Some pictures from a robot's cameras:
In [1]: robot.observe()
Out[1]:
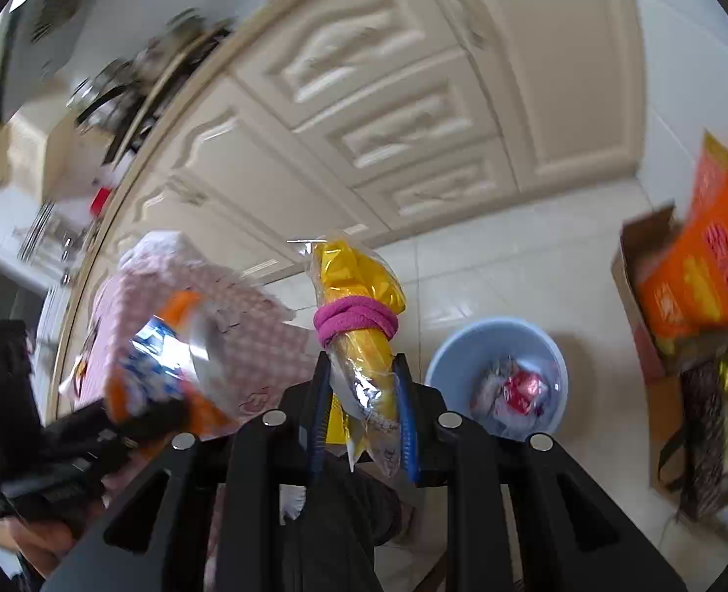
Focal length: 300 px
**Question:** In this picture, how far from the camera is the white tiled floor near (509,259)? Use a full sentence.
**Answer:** The white tiled floor near (509,259) is at a depth of 77.8 cm.

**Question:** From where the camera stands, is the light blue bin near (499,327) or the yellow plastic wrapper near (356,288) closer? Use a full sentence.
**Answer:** Weighing the light blue bin near (499,327) against the yellow plastic wrapper near (356,288) for camera distance, the nearer is the yellow plastic wrapper.

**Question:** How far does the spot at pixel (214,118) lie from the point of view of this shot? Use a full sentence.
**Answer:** From where the picture was taken, the spot at pixel (214,118) is about 53.7 cm away.

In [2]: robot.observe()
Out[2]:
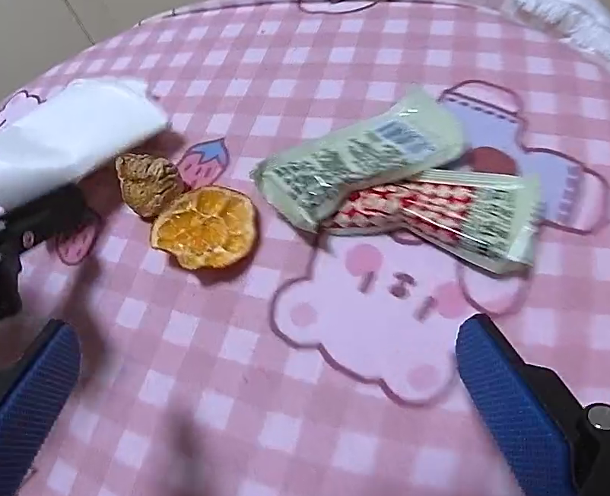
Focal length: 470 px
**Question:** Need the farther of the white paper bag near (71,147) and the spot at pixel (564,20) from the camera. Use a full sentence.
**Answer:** Of the two, the white paper bag near (71,147) and the spot at pixel (564,20), the farther is the spot at pixel (564,20).

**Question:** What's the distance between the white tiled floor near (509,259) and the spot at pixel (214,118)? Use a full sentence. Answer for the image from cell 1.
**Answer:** The straight-line distance between the white tiled floor near (509,259) and the spot at pixel (214,118) is 83.3 cm.

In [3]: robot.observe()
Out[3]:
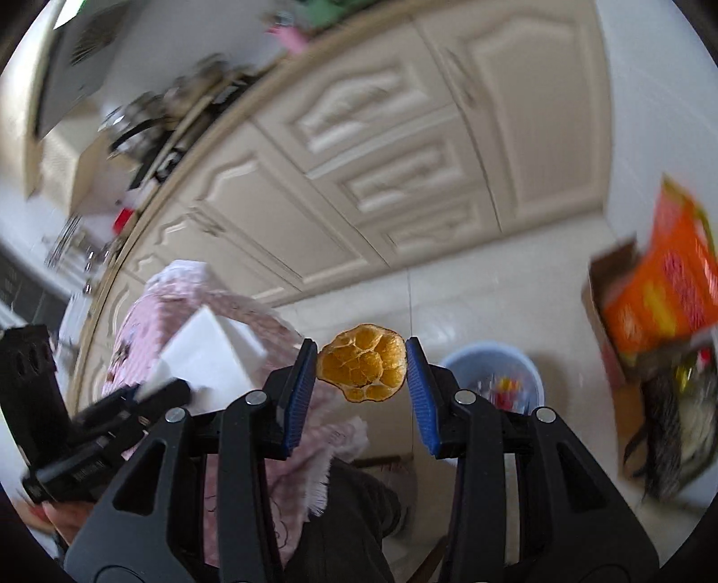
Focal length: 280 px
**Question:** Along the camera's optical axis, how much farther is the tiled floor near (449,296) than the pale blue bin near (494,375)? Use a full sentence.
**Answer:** Seen from the camera, the tiled floor near (449,296) lies further off than the pale blue bin near (494,375) by about 26.5 cm.

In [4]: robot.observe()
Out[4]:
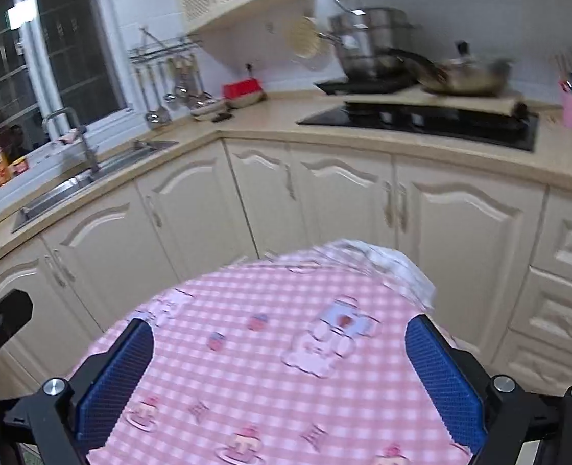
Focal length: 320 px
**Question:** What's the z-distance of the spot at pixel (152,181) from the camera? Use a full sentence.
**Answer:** The camera sees the spot at pixel (152,181) at a depth of 116.4 cm.

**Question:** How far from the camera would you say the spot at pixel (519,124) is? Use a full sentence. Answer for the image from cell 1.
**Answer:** Measured from the camera, the spot at pixel (519,124) is 52.5 cm away.

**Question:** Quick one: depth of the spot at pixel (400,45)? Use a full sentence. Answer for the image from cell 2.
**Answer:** The camera sees the spot at pixel (400,45) at a depth of 21.1 cm.

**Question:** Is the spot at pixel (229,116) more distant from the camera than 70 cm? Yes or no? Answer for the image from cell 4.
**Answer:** Yes.

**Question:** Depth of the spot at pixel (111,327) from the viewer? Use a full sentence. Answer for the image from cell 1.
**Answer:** The spot at pixel (111,327) is at a depth of 25.0 cm.

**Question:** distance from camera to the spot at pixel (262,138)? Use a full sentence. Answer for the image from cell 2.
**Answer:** Relative to the camera, the spot at pixel (262,138) sits at a depth of 20.2 cm.

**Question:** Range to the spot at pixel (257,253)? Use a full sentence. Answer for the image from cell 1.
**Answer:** Relative to the camera, the spot at pixel (257,253) sits at a depth of 107.8 cm.

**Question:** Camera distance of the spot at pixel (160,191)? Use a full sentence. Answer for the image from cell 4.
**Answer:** The spot at pixel (160,191) lies at roughly 119.6 cm from the camera.

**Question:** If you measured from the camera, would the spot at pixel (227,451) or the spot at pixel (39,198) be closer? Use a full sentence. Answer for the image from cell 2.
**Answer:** From the camera's viewpoint, the closer of the spot at pixel (227,451) and the spot at pixel (39,198) is the spot at pixel (227,451).

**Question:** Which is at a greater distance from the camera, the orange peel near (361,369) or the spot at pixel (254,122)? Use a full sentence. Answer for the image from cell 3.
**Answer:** Given the orange peel near (361,369) and the spot at pixel (254,122), the farther one from the lens is the spot at pixel (254,122).

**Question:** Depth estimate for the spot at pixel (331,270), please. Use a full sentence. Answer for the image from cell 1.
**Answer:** The depth of the spot at pixel (331,270) is 14.3 cm.

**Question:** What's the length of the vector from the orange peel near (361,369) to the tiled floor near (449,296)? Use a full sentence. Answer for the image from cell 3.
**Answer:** Going straight from the orange peel near (361,369) to the tiled floor near (449,296) covers 82.2 cm.

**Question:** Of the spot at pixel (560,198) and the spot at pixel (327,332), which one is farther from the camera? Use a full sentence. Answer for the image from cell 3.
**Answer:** Given the spot at pixel (327,332) and the spot at pixel (560,198), the farther one from the lens is the spot at pixel (327,332).

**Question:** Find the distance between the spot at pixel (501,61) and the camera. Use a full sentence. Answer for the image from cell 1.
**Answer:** The spot at pixel (501,61) lies at roughly 39.7 cm from the camera.

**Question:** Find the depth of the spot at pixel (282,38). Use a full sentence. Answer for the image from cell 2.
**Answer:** From the lens, the spot at pixel (282,38) is about 23.4 cm away.

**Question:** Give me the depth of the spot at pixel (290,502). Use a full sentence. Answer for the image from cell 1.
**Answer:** The z-distance from the camera to the spot at pixel (290,502) is 27.2 cm.

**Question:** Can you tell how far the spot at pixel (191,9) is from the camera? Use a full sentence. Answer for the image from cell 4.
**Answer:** Looking through the camera, the spot at pixel (191,9) is about 139.9 cm away.

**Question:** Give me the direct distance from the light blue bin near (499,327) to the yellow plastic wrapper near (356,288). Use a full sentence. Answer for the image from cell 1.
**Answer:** The Euclidean distance from the light blue bin near (499,327) to the yellow plastic wrapper near (356,288) measures 43.9 cm.

